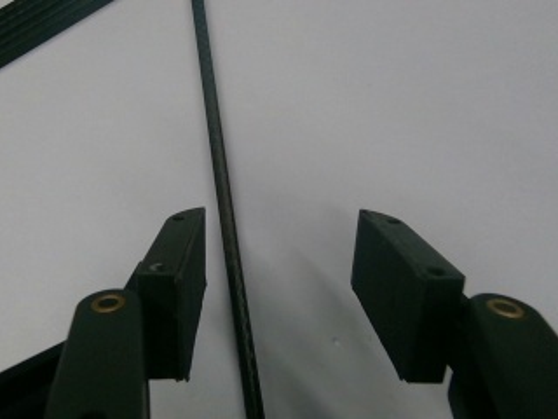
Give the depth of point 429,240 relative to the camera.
Roughly 0.132 meters.

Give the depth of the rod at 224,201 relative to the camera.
Roughly 0.133 meters.

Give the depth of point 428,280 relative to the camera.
Roughly 0.069 meters.

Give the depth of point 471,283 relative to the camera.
Roughly 0.127 meters.

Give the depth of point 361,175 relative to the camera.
Roughly 0.142 meters.

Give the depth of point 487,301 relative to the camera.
Roughly 0.070 meters.

